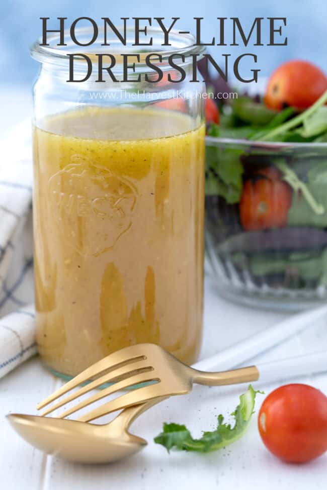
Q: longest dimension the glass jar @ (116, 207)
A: 0.126 m
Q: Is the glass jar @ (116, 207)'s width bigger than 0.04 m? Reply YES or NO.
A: YES
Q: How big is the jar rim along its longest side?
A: 0.069 m
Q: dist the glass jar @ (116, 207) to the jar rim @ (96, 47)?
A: 0.076 m
